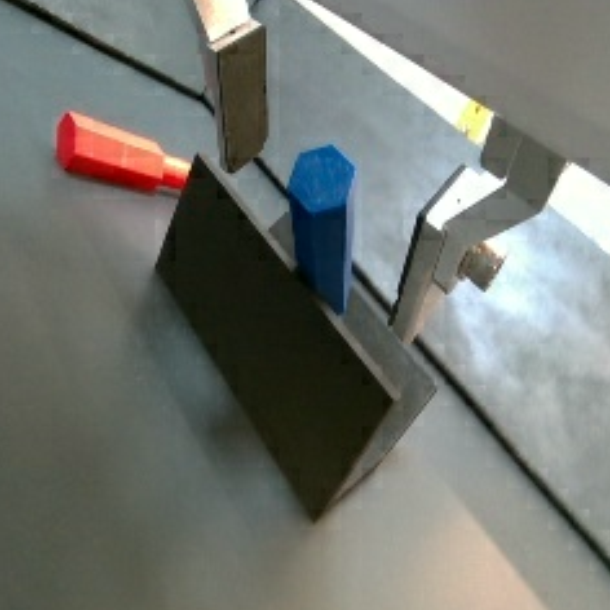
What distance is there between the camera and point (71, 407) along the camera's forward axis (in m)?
0.12

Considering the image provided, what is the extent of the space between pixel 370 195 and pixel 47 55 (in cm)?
30.3

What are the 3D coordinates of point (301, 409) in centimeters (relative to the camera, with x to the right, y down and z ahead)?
(-0.2, 3.0, 15.3)

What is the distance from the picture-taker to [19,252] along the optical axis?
0.15m

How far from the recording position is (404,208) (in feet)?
1.39

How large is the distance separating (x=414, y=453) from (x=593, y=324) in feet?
0.79

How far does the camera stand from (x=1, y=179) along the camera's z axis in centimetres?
17.1

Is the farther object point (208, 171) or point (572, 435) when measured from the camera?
point (572, 435)

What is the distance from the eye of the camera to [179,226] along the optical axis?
0.620ft

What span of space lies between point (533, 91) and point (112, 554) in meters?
0.12

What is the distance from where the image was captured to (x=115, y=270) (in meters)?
0.18

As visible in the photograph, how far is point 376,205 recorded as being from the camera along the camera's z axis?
0.43 m

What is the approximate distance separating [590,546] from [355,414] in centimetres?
26.9

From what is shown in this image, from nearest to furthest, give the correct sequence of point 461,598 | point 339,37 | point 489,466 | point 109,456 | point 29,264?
point 109,456 < point 29,264 < point 461,598 < point 489,466 < point 339,37

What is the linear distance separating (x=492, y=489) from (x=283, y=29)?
1.635 ft

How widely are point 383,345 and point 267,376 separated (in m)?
0.08

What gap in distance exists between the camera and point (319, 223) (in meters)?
0.13

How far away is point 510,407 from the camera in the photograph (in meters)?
0.34

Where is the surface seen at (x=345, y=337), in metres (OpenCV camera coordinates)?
(0.014, 0.009, 0.144)

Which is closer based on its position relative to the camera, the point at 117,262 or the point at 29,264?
the point at 29,264

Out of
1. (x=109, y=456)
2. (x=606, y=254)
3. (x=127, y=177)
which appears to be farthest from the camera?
(x=606, y=254)

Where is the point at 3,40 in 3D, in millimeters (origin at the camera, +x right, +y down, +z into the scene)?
(-209, -138, 272)

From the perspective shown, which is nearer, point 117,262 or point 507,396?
point 117,262
